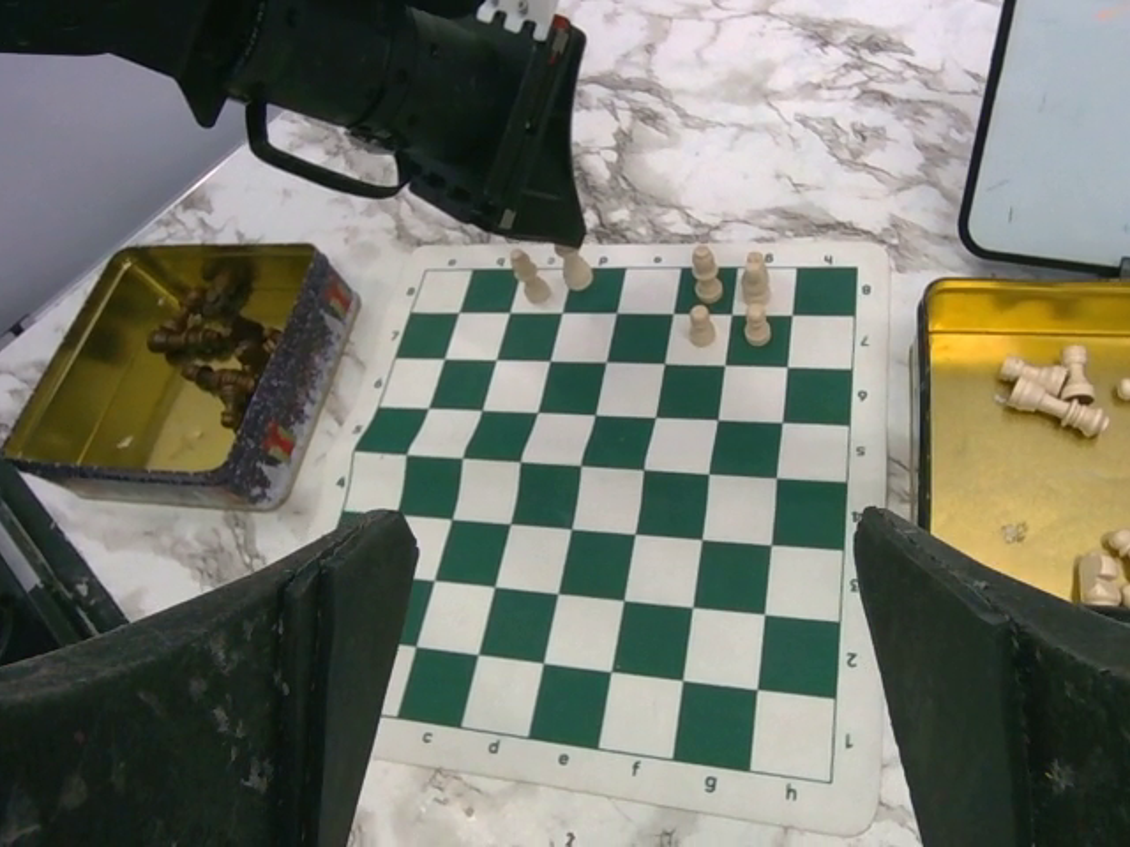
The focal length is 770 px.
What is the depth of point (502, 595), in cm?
41.9
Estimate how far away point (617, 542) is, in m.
0.421
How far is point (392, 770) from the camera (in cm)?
38.8
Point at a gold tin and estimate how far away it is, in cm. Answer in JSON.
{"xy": [120, 433], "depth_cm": 52.6}
